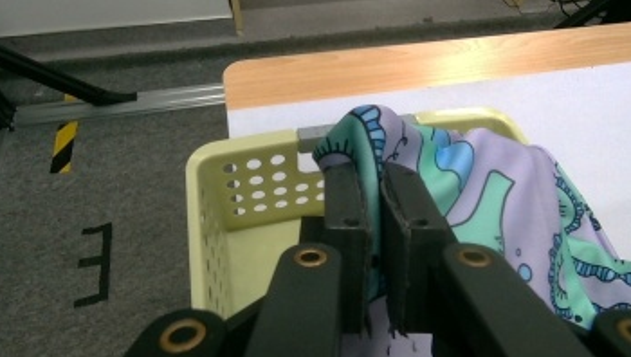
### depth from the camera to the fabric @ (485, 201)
12.9 centimetres

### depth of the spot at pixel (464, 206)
12.6 centimetres

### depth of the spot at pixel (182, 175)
106.7 centimetres

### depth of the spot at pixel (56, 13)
118.3 centimetres

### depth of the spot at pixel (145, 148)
111.0 centimetres

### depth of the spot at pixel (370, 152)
10.4 centimetres

